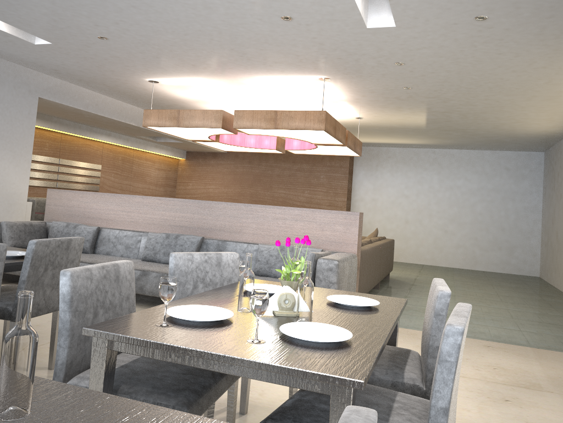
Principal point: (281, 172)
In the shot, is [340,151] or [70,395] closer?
[70,395]

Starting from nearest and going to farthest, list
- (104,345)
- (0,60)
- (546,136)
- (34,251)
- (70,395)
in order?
(70,395), (104,345), (34,251), (0,60), (546,136)

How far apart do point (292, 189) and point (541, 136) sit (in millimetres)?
5093

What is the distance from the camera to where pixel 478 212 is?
10.2m

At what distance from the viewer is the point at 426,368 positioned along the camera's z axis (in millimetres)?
1674

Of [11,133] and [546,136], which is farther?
[546,136]

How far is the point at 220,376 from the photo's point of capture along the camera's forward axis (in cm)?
158

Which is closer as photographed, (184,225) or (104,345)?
(104,345)

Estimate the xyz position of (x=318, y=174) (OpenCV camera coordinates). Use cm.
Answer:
(82, 3, 1084)

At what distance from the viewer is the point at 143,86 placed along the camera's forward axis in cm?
670

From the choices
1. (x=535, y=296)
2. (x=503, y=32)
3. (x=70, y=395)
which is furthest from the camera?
(x=535, y=296)

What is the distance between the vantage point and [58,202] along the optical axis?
18.9 feet

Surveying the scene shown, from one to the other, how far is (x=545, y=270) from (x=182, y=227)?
7274 millimetres

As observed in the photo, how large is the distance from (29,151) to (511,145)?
825 cm

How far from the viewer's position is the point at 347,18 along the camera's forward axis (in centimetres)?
379

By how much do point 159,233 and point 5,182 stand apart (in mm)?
2315

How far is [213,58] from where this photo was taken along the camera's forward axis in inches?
201

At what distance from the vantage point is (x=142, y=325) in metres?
1.40

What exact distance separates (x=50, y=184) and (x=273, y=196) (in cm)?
474

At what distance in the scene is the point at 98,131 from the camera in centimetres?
899

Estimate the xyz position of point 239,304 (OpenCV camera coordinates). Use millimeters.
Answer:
(-146, 456, 1686)

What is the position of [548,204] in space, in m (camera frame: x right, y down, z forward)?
(5.04, 0.59, 9.17)

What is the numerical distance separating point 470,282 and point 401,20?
559 cm
